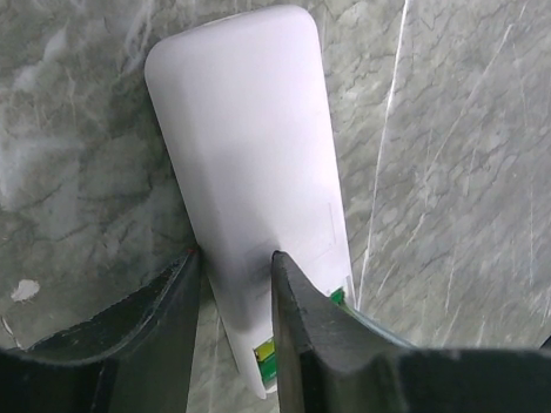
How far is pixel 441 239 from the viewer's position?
0.807ft

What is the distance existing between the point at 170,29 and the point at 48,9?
0.107 ft

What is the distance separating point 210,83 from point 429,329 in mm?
202

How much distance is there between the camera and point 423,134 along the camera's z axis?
214 mm

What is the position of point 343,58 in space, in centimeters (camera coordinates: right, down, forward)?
(2.5, -5.5, 17.2)

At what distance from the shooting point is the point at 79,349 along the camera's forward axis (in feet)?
0.227

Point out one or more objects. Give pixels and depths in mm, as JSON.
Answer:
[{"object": "white remote control", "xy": [244, 156], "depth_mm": 134}, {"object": "tabletop", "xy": [491, 97], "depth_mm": 242}]

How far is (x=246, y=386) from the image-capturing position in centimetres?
18.4

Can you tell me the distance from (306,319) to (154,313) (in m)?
0.030

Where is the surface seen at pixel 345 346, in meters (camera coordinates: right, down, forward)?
(0.011, 0.023, 0.076)

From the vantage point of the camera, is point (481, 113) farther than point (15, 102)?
Yes

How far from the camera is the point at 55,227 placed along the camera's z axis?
123 millimetres

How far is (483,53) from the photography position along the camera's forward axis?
0.744 ft

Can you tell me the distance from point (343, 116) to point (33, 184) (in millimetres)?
113

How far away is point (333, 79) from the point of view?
17.1 centimetres

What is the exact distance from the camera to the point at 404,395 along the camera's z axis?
0.107ft

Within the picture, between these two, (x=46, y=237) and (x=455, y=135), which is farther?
(x=455, y=135)

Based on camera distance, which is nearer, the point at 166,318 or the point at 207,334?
the point at 166,318
